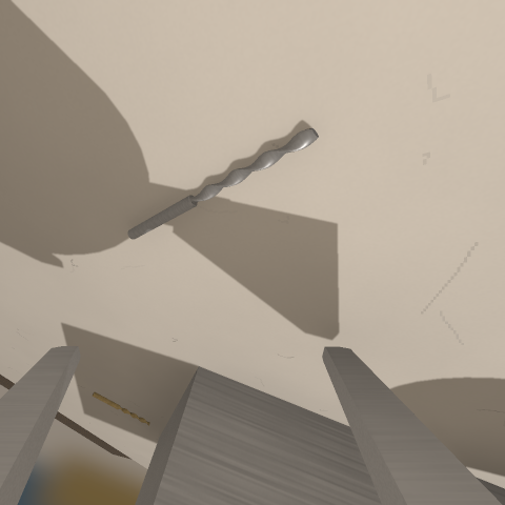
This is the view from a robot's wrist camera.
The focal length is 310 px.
Q: Does the hand have to go higher or lower in its camera image to point at the drill bit located at [230, 179]?
A: up
Q: How should I move — left/right, up/down — so the gripper aims at the drill bit located at [118, 406]? In cm, please. Use signs: + is right and down.
A: (-6.3, +13.4)
Q: Gripper needs to go left or right to reach pixel [12, 270]?
A: left
Q: In this image, is pixel [189, 294] less than 3cm from the tips of the fingers? (Y/N)
A: Y.
Q: Find the depth of the drill bit located at [230, 179]. In cm, please.
A: 6.8
Q: Along the gripper's forward direction, how far do the fingertips have left to the drill bit located at [118, 406]? In cm, please.
A: 7.9
